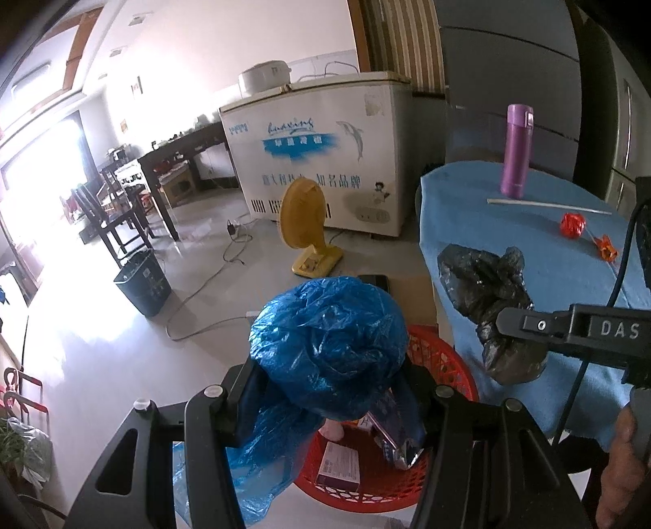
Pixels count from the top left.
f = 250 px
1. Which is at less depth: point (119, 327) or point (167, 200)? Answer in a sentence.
The nearer one is point (119, 327).
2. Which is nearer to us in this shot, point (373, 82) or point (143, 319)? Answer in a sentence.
The nearer one is point (373, 82).
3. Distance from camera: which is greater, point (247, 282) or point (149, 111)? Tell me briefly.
Point (149, 111), I'd say.
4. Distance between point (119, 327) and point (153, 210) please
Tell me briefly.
Somewhere around 2.01 metres.
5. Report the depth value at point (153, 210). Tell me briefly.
Looks like 2.53 metres.
